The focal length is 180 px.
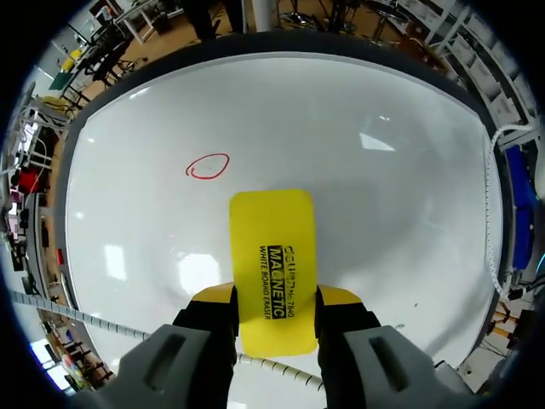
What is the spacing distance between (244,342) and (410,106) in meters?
0.284

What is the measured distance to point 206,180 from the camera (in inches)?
5.98

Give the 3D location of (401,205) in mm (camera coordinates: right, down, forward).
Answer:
(119, -3, 142)

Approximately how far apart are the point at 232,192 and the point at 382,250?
0.144 meters

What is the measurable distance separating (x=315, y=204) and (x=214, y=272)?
0.347ft

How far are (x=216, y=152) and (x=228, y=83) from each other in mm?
90

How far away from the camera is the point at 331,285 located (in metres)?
0.140

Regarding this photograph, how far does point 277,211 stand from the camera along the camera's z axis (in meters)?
0.094

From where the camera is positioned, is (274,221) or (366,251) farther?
(366,251)

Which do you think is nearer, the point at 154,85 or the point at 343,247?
the point at 343,247

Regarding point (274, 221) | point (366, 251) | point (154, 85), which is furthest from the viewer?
point (154, 85)

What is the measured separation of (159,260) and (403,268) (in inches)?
9.56

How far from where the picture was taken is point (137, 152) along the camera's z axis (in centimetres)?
16.0

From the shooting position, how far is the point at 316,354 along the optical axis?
134mm

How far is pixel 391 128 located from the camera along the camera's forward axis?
0.485ft

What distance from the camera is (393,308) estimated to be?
0.439 feet

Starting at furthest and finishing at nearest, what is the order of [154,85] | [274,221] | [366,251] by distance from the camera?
[154,85]
[366,251]
[274,221]

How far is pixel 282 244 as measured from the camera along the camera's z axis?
3.59 inches

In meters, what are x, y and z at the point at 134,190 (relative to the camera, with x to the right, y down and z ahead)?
(-0.162, -0.021, 0.156)

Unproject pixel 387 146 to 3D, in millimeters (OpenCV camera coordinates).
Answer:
(109, -62, 147)

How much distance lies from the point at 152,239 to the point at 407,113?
1.036ft

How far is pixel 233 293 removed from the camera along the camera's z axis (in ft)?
0.281
